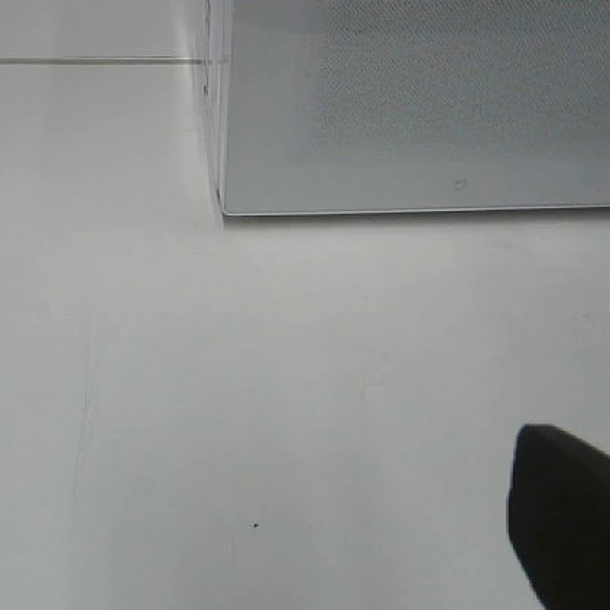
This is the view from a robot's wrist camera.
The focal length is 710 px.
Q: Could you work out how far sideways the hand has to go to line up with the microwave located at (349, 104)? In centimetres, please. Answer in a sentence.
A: Relative to the jaws, the side-to-side position of the microwave is 8.0 cm right.
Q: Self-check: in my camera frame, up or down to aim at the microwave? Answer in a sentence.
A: Per the wrist feed, pointing the jaws at the microwave needs a move up.
